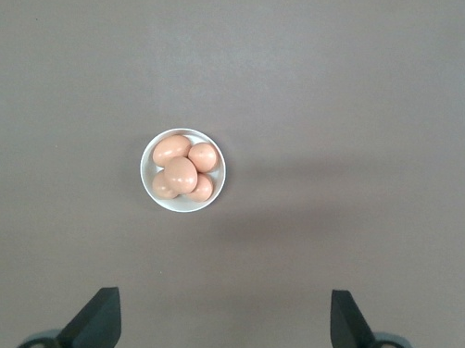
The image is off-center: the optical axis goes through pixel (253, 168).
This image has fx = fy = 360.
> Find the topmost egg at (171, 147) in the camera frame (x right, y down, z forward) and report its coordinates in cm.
(-11.4, -2.9, 50.3)
